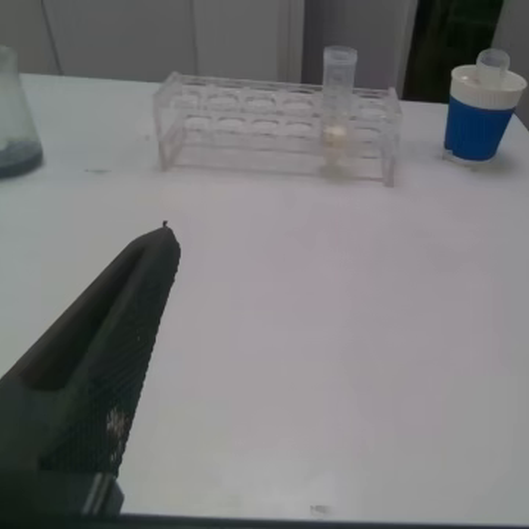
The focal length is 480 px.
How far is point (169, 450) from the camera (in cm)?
26.0
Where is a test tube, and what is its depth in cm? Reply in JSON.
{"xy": [338, 53], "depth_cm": 44.3}
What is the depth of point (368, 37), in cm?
119.7
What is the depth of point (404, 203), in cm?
46.3
